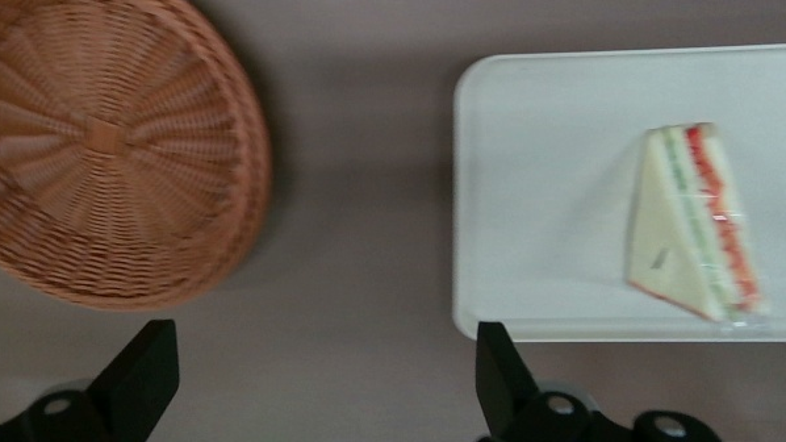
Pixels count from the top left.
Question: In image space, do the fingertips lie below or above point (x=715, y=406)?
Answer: Above.

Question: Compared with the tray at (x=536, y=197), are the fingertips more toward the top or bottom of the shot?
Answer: Bottom.

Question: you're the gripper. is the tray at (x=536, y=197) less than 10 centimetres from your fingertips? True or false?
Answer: False.

